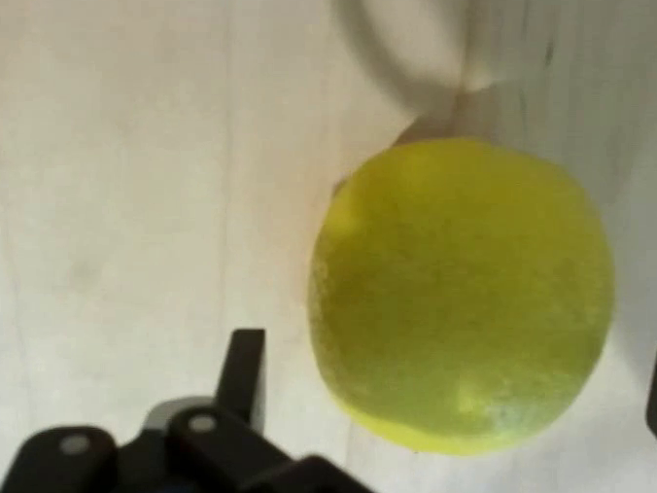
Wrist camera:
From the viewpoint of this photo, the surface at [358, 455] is 21 centimetres away.
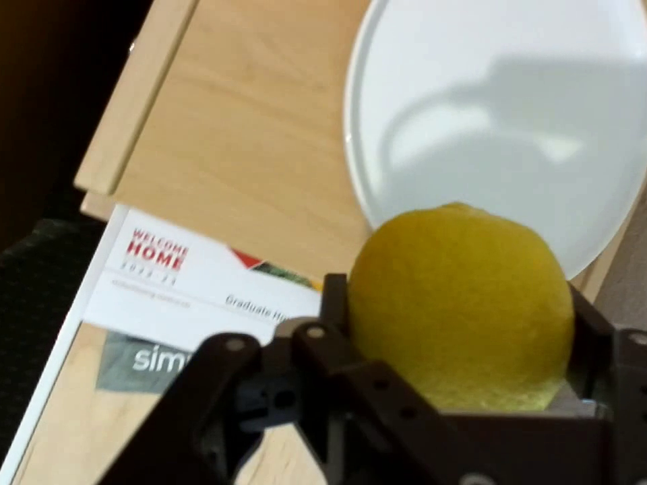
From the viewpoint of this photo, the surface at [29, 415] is 32 centimetres away.
